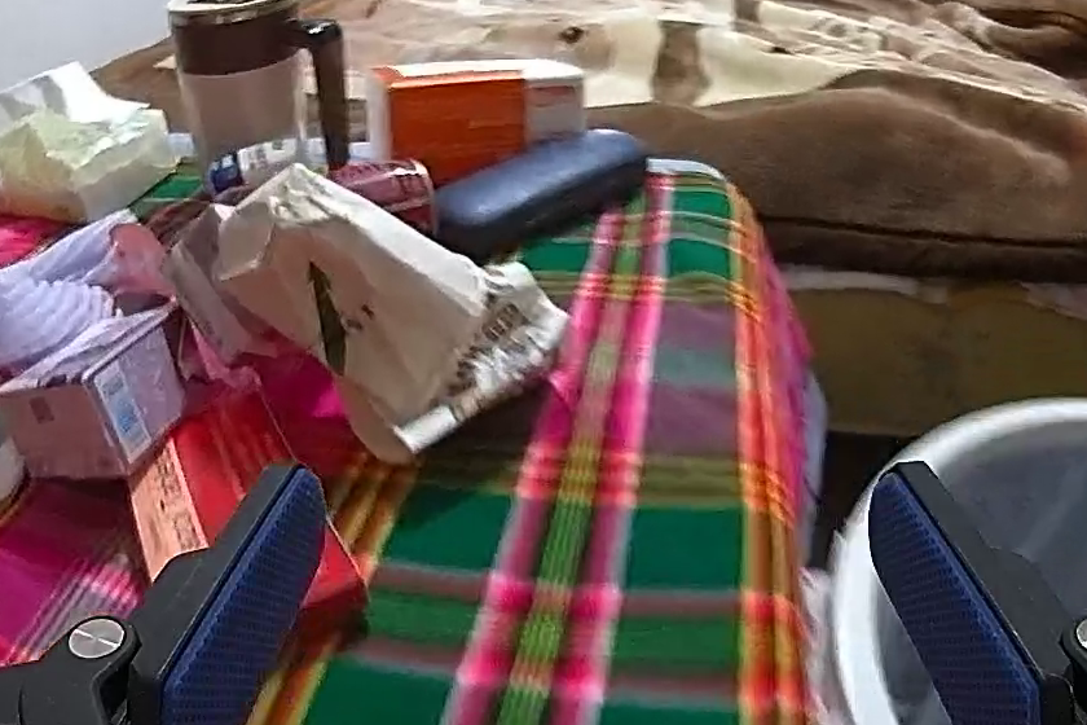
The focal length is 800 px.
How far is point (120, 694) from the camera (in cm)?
6.4
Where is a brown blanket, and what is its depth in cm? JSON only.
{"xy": [1064, 133], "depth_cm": 64.3}
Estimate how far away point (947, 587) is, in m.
0.084
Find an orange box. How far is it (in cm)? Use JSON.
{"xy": [453, 117], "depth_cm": 46.7}
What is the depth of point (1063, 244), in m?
0.596
